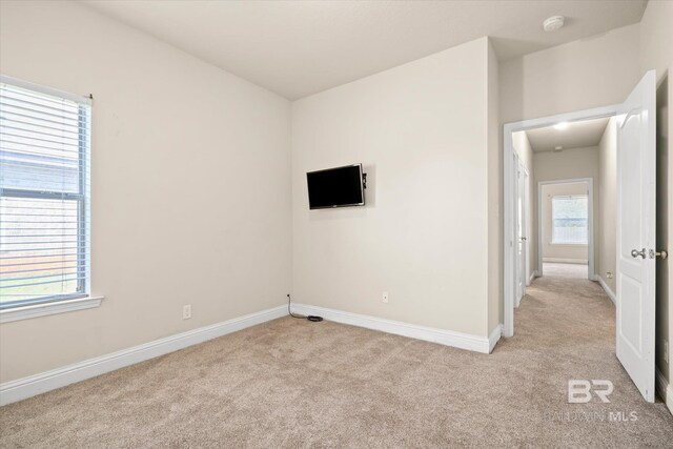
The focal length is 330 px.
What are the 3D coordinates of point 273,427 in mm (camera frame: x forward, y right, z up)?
(1844, -354, -1149)

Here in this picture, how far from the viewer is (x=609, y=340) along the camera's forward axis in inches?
128

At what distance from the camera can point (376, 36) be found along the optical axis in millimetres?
2912

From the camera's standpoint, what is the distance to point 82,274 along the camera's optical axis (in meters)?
2.48

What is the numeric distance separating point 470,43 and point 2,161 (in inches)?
147

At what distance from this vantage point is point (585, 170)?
7277 millimetres

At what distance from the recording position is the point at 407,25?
9.04 feet

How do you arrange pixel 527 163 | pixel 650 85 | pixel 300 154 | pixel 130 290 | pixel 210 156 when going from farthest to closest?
pixel 527 163
pixel 300 154
pixel 210 156
pixel 130 290
pixel 650 85

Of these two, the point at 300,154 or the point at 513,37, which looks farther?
the point at 300,154

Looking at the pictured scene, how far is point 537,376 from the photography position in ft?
8.03

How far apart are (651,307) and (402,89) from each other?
272 centimetres

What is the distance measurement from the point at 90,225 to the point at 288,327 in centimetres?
215

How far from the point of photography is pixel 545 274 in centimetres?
761

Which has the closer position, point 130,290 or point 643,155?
point 643,155

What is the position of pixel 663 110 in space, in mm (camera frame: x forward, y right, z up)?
(2236, 2241, 780)

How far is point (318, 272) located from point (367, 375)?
1809 millimetres

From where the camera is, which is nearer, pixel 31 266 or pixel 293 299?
pixel 31 266

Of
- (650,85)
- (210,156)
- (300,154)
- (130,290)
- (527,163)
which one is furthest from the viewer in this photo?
(527,163)

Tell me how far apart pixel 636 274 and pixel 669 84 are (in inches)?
49.3

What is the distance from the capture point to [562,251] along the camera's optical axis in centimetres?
998

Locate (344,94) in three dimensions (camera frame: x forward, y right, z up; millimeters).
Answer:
(3910, 95, 1565)

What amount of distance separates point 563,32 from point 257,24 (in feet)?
8.65

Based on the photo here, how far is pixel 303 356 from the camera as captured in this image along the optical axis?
2.86 m
